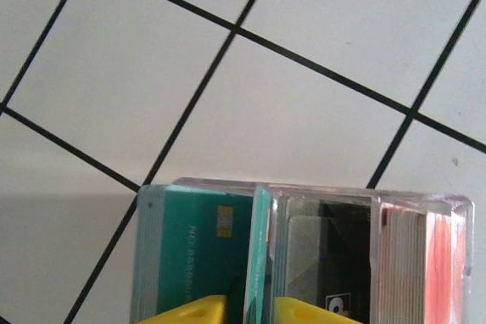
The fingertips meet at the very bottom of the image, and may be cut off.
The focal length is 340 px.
how do i move the hand so it points straight at the teal credit card located at column 193, row 230, left/right and up/down
Measure in centimeters.
Answer: Translate 1.6 centimeters left and 1.8 centimeters up.
